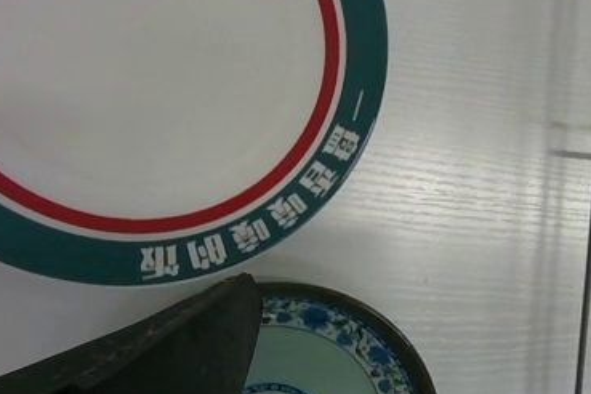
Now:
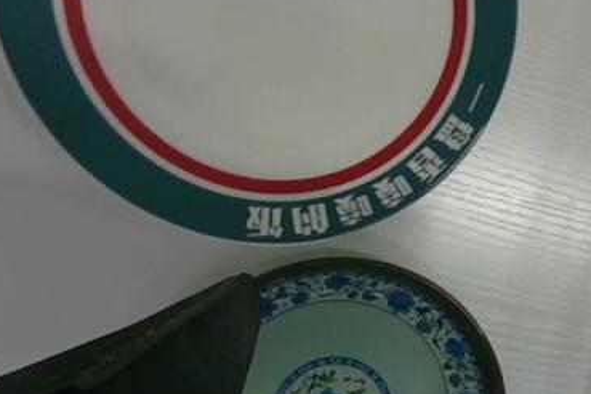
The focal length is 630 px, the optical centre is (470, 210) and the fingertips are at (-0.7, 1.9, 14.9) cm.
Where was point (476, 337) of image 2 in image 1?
[397, 341]
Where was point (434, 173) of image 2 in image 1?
[327, 187]
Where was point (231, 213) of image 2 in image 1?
[122, 259]
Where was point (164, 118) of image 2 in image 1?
[35, 172]
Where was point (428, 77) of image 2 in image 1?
[308, 93]
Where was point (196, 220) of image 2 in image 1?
[83, 271]
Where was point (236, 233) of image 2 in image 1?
[129, 277]
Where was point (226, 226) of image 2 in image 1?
[118, 273]
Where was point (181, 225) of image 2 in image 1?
[67, 278]
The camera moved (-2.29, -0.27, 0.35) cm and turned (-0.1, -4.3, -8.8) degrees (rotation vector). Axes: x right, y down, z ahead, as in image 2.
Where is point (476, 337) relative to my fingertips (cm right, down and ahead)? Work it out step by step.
Match in image 1: (397, 341)
Lens distortion: small
Without the rotation = (397, 341) rotated by (0.1, 4.3, 8.8) degrees = (426, 330)
Parallax in x = 426 − 476 = -50 px
Pixels from centre = 426 − 470 = -44 px
Depth = (focal length × move right − pixels from centre × move ahead) / parallax = (630 × (-2.29) − (-44) × 0.35) / (-50) = (-1442.7 − (-15.4)) / (-50) = -1427.3 / (-50) = 28.5 cm
Right of the camera = (x − centre x) × depth / focal length = (476 − 470) × 28.5 / 630 = 0.3 cm
Down from the camera = (y − centre y) × depth / focal length = (337 − 210) × 28.5 / 630 = 5.7 cm
From the fingertips = (right, down, depth) − fingertips = (0.3, 5.7, 28.5) − (-0.7, 1.9, 14.9) = (1.0, 3.8, 13.6) cm
Between the fingers? no
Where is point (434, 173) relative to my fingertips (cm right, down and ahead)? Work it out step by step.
Match in image 1: (327, 187)
Lens distortion: small
Without the rotation = (327, 187) rotated by (0.1, 4.3, 8.8) degrees = (381, 169)
Parallax in x = 381 − 434 = -53 px
Pixels from centre = 381 − 470 = -89 px
Depth = (focal length × move right − pixels from centre × move ahead) / parallax = (630 × (-2.29) − (-89) × 0.35) / (-53) = (-1442.7 − (-31.15)) / (-53) = -1411.55 / (-53) = 26.6 cm
Right of the camera = (x − centre x) × depth / focal length = (434 − 470) × 26.6 / 630 = -1.5 cm
Down from the camera = (y − centre y) × depth / focal length = (173 − 210) × 26.6 / 630 = -1.6 cm
From the fingertips = (right, down, depth) − fingertips = (-1.5, -1.6, 26.6) − (-0.7, 1.9, 14.9) = (-0.8, -3.5, 11.7) cm
Between the fingers? no
